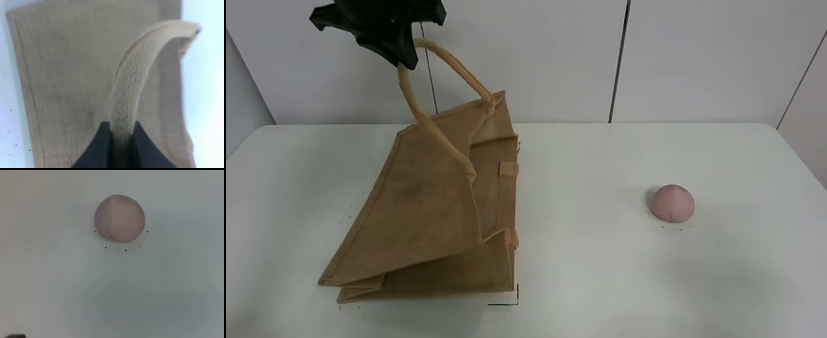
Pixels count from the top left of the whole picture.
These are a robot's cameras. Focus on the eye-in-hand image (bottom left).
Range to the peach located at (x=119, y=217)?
449mm
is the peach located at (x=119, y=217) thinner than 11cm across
yes
